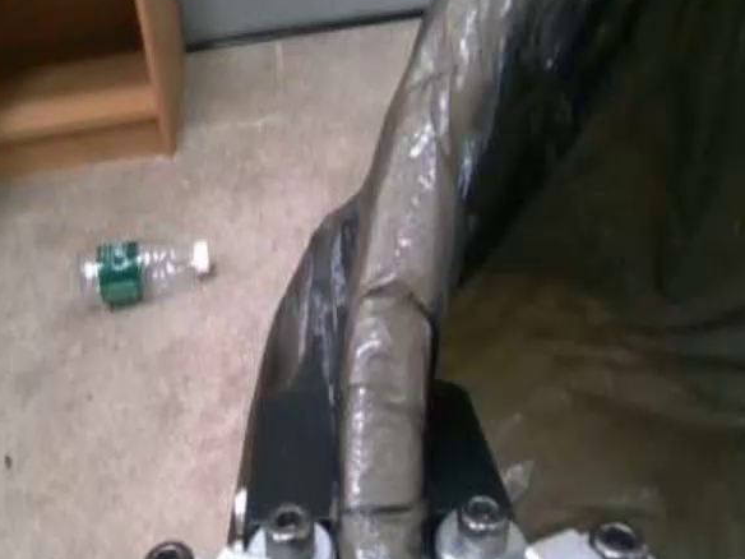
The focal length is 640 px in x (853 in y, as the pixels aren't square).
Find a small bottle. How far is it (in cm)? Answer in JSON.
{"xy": [126, 273], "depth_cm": 82.8}
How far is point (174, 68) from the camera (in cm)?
111.7
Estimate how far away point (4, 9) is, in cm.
119.0
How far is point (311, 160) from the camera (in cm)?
102.4
